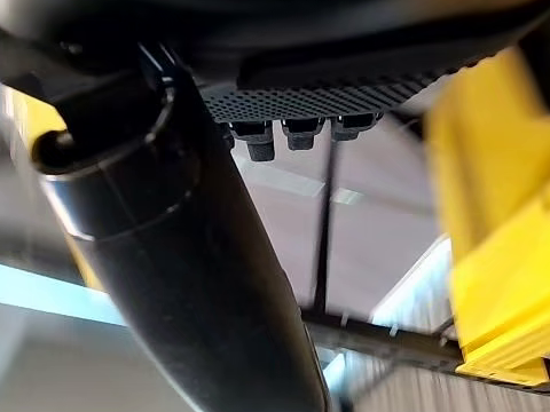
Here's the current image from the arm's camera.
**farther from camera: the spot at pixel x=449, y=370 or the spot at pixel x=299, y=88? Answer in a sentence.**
Between the spot at pixel x=299, y=88 and the spot at pixel x=449, y=370, the one that lies farther from the camera is the spot at pixel x=449, y=370.

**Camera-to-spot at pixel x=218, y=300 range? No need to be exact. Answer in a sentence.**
From the lens, the spot at pixel x=218, y=300 is about 62 millimeters away.

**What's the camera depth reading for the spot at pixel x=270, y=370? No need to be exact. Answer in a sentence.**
Looking through the camera, the spot at pixel x=270, y=370 is about 72 millimeters away.

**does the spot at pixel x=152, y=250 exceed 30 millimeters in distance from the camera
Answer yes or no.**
yes

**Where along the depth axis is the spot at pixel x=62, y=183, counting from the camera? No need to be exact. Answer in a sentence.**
Seen from the camera, the spot at pixel x=62, y=183 lies at a depth of 51 millimeters.

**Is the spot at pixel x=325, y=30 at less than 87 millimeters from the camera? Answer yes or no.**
yes

